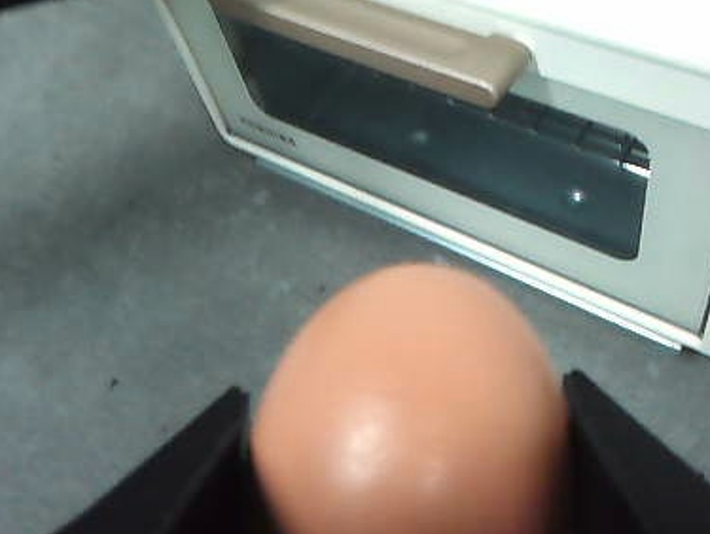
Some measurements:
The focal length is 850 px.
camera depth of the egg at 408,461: 9.0 centimetres.
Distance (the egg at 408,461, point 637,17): 23.1 centimetres.
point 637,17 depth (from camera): 27.6 centimetres.
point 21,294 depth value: 52.8 centimetres.
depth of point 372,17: 32.4 centimetres.
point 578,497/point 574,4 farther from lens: Point 574,4.
